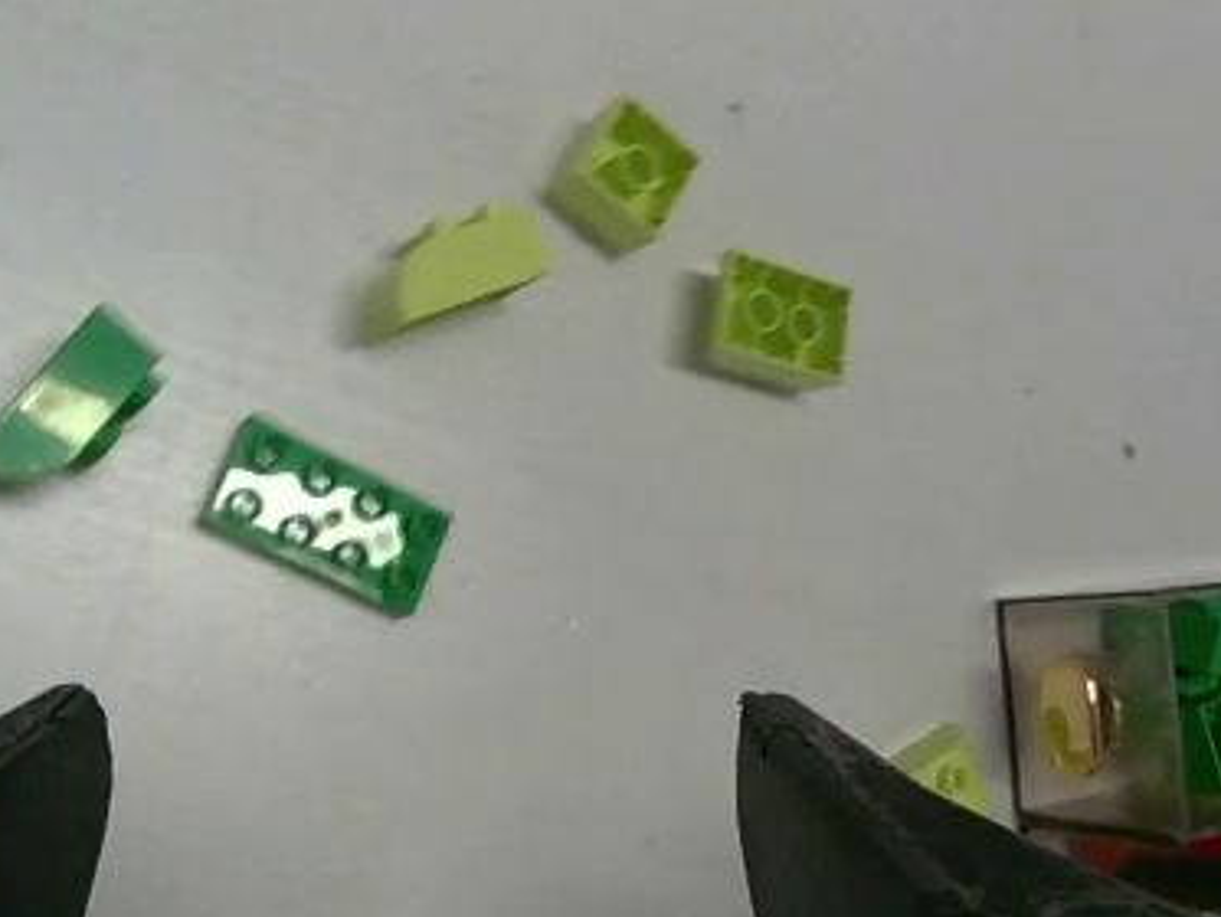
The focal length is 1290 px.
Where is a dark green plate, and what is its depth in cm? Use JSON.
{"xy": [332, 512], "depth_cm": 35.2}
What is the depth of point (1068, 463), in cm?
47.4
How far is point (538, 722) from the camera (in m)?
0.38
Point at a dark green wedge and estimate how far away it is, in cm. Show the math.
Pixel: (63, 401)
Edges: (5, 486), (136, 336)
Size in pixels = sqrt((136 - 5)^2 + (486 - 336)^2) = 199 px
True size: about 4.7 cm
Depth = focal length * true size / size in pixels = 1290 * 4.7 / 199 = 30.5 cm
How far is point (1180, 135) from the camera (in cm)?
50.7
